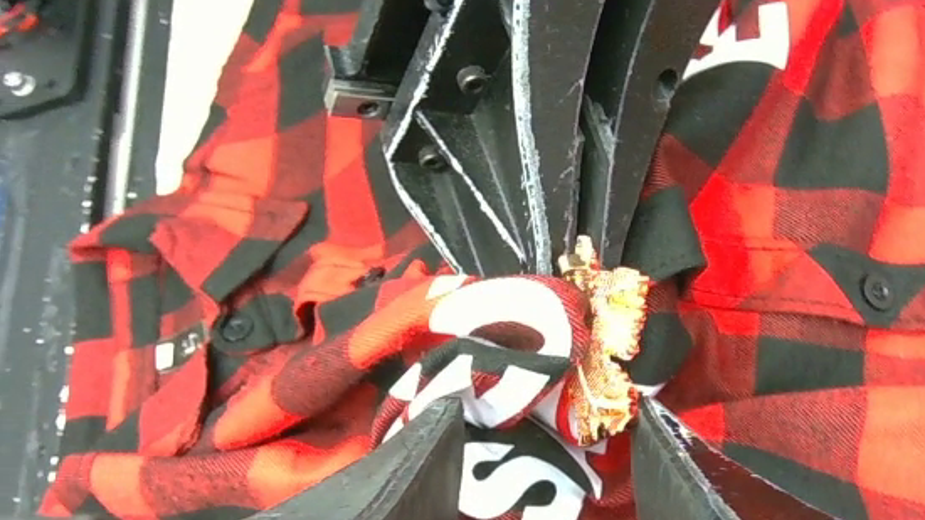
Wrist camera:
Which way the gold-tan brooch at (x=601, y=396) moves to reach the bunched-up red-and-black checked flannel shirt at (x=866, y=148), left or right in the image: right.
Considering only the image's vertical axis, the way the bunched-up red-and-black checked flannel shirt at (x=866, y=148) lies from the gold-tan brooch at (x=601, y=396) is up.
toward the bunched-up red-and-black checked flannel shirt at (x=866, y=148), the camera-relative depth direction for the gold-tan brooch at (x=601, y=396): farther
